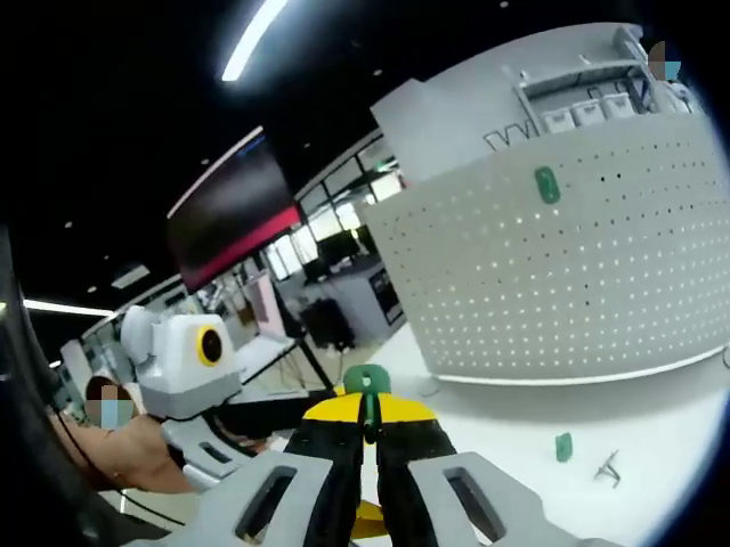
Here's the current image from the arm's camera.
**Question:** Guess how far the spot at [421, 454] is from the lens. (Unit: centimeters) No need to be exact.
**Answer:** around 6 cm

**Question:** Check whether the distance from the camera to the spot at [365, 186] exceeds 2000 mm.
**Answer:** yes

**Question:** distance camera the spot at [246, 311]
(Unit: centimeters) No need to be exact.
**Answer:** around 427 cm

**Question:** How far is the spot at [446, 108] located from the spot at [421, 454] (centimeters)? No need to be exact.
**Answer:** around 310 cm

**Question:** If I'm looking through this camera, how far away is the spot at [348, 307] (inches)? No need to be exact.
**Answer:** around 108 in

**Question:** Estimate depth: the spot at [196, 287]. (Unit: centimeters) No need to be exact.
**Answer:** around 76 cm

